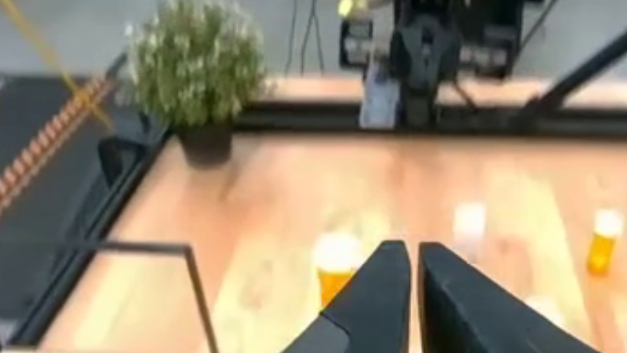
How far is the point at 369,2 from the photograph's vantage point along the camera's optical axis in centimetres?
63.2

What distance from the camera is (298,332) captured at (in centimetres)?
57.9

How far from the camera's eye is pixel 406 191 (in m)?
0.741

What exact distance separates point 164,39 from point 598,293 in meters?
0.547

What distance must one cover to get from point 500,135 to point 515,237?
20.8 centimetres

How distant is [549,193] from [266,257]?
0.358 m

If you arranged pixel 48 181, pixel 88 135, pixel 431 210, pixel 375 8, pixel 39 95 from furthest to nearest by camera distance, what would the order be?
pixel 39 95 → pixel 88 135 → pixel 48 181 → pixel 431 210 → pixel 375 8

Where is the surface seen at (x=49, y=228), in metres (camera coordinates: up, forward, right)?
(-0.171, 2.001, -0.865)

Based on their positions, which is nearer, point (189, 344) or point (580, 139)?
point (189, 344)

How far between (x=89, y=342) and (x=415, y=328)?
1.037 feet

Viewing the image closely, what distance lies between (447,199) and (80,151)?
77.44 inches

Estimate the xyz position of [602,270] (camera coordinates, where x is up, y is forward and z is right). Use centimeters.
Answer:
(-9.9, 60.0, 30.5)

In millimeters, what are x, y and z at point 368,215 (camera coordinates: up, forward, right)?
(-47, 711, 67)

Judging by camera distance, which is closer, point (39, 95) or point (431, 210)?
point (431, 210)

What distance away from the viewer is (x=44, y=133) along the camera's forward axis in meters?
2.483

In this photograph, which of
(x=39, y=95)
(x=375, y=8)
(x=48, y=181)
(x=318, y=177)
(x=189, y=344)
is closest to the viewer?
(x=189, y=344)

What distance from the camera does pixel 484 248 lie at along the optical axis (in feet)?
2.129

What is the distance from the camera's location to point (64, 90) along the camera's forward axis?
2824mm

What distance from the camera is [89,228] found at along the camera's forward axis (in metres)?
0.699

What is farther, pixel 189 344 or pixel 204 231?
pixel 204 231

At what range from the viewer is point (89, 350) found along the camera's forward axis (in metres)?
0.582

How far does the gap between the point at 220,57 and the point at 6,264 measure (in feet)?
4.859

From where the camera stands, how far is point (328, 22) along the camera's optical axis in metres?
3.199
